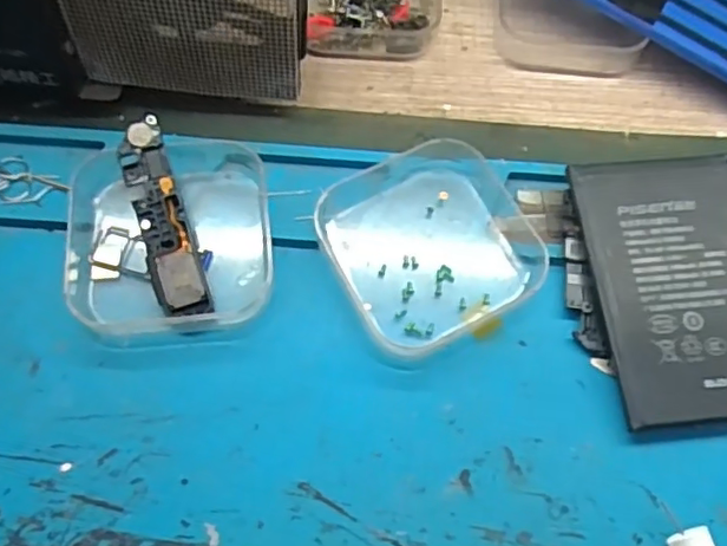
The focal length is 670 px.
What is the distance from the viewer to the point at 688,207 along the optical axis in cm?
22.5

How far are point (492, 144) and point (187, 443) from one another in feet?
0.510

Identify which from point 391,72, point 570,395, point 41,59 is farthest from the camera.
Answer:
point 391,72

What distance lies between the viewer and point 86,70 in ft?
0.802

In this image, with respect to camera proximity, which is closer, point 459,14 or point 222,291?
point 222,291

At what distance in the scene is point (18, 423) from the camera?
0.640ft

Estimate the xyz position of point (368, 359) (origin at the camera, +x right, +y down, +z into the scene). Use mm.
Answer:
(2, 27, 210)

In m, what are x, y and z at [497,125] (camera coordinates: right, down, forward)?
(0.053, -0.058, 0.265)

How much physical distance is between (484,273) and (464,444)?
57 millimetres

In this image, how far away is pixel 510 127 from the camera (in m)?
0.266

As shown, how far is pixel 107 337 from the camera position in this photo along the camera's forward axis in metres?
0.209

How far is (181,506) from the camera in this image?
18.7 cm

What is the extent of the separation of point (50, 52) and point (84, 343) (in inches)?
4.04

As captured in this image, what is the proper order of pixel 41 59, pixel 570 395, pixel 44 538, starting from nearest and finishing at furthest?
pixel 44 538, pixel 570 395, pixel 41 59

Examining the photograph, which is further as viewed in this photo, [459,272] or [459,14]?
[459,14]

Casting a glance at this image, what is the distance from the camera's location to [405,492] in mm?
192

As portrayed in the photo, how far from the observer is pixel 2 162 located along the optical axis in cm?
23.8

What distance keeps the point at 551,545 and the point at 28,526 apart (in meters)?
0.144

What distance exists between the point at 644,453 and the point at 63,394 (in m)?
0.175

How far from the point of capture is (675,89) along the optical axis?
0.279m

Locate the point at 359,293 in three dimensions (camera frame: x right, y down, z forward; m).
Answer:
(-0.001, 0.007, 0.219)

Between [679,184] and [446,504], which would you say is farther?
[679,184]

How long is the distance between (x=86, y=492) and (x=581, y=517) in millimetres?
140
